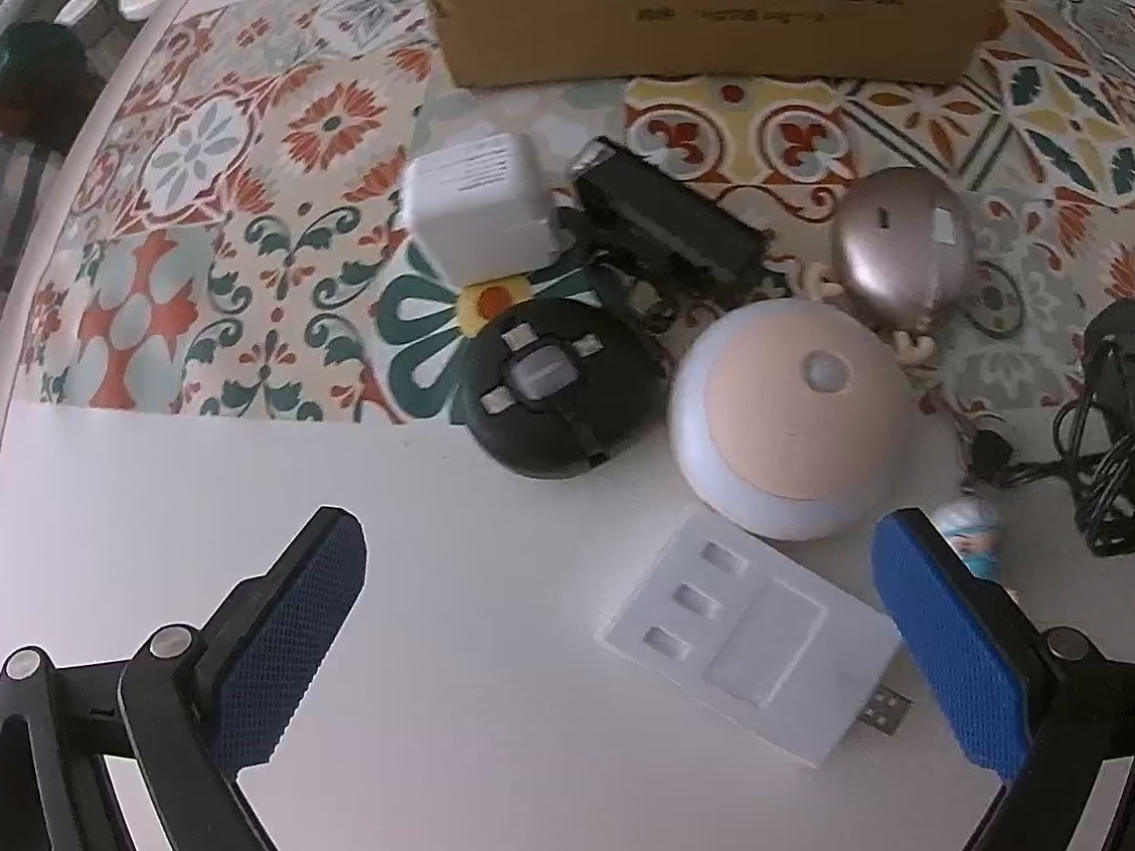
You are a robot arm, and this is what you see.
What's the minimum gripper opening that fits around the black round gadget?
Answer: 0.055 m
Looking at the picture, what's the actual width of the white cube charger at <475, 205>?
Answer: 0.045 m
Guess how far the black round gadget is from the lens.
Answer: 0.170 m
